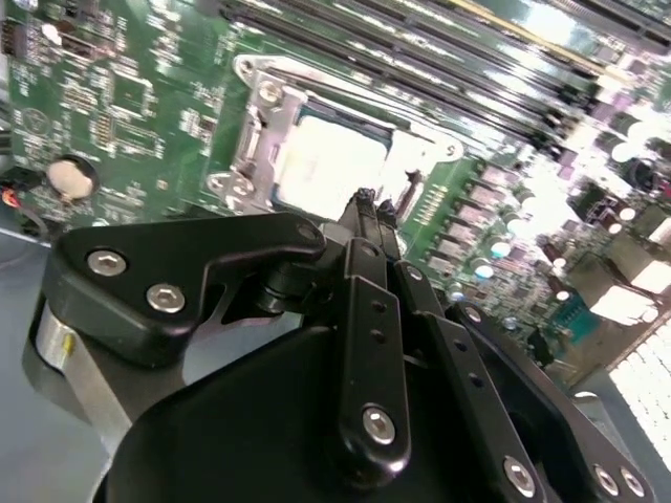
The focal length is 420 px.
A straight line from the surface at <445, 182> to the surface at <187, 281> would be 14.5 cm long.
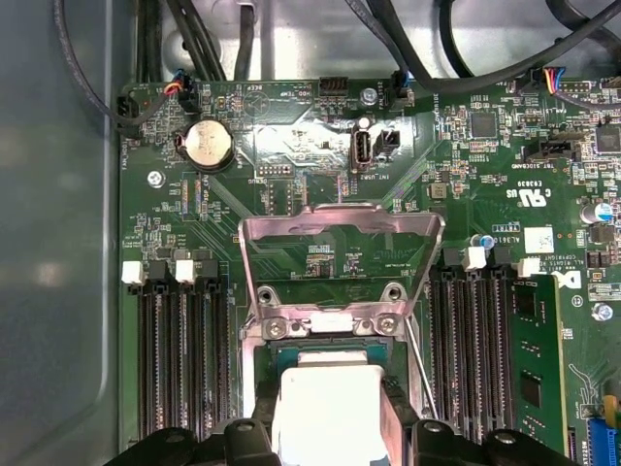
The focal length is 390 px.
A straight line from the surface at <103, 111> to the surface at <586, 400> would be 23.4 cm long.
